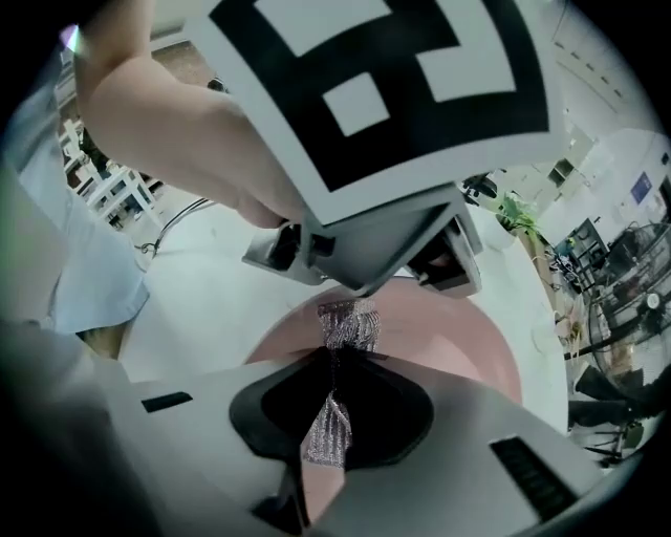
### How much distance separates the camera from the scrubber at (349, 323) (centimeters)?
About 9.1 centimeters

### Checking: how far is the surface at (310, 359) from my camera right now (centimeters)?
About 7.0 centimeters

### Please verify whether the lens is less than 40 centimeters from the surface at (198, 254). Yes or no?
Yes

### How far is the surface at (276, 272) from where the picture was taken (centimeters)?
About 11.8 centimeters

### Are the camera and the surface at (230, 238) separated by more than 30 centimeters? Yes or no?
No

